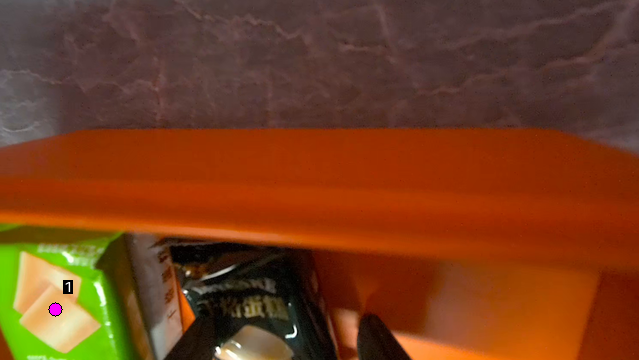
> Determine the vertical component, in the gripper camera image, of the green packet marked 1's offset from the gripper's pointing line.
0.6 inches up
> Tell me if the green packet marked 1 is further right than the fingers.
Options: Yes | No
No
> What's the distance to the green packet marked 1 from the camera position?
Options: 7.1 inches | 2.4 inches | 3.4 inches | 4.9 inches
3.4 inches
